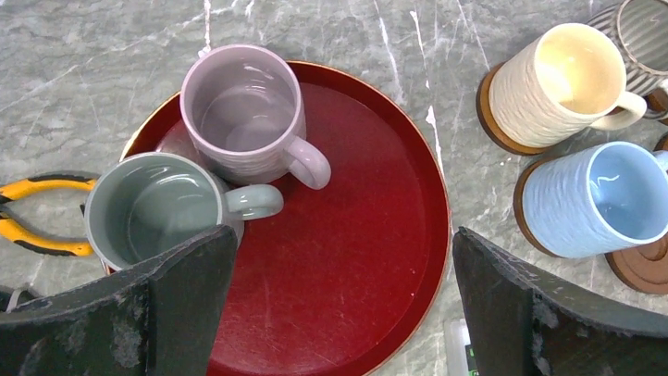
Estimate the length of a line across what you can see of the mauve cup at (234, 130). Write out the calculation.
True span ≈ 8.6 cm
Endpoints: (195, 146), (303, 105)
Apparent span = √((303 - 195)² + (146 - 105)²) = 116 px
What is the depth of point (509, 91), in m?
0.387
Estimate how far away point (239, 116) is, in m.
0.381
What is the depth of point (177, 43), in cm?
39.4
